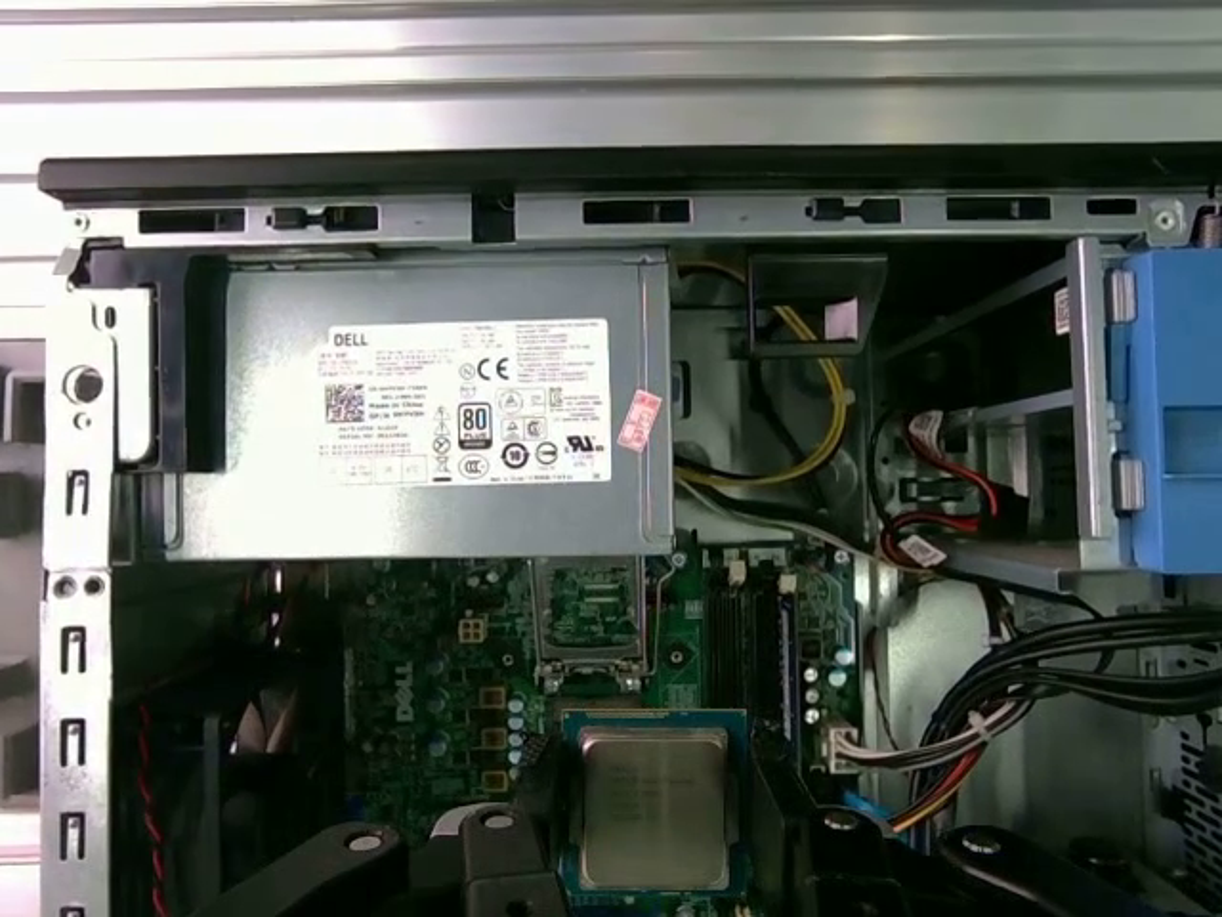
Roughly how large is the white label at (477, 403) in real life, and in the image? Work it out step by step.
True size ≈ 7.5 cm
Edges: (322, 407), (610, 400)
Size in the image = √((610 − 322)² + (407 − 400)²) = 288 px
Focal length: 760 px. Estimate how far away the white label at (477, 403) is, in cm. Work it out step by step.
Distance from the camera = focal length × true size / size in the image = 760 × 7.5 / 288 = 19.8 cm
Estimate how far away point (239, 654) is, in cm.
24.5
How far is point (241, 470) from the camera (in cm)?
19.7
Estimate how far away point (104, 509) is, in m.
0.183
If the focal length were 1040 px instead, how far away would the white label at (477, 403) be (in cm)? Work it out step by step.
Distance from the camera = focal length × true size / size in the image = 1040 × 7.5 / 288 = 27.1 cm
